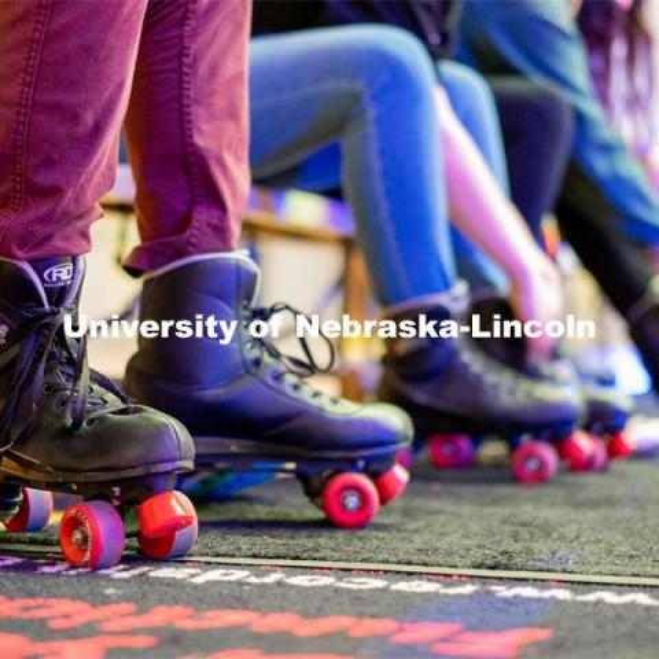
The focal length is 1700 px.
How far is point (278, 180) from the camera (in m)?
2.51
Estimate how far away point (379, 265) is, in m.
2.25
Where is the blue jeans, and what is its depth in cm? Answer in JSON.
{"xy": [365, 143], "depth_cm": 221.4}
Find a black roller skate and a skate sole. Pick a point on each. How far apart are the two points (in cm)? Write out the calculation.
Black roller skate: pixel (261, 396), depth ≈ 177.8 cm
Skate sole: pixel (288, 456), depth ≈ 180.3 cm
Offset in the image plane ≈ 7.1 cm
Depth offset = 180.3 - 177.8 = 2.5 cm
Total distance = sqrt(offset in the image plane^2 + depth offset^2) = sqrt(7.1^2 + 2.5^2) = 7.5 cm
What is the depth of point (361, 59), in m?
2.17
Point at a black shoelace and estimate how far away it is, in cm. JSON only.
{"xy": [302, 341], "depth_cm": 189.6}
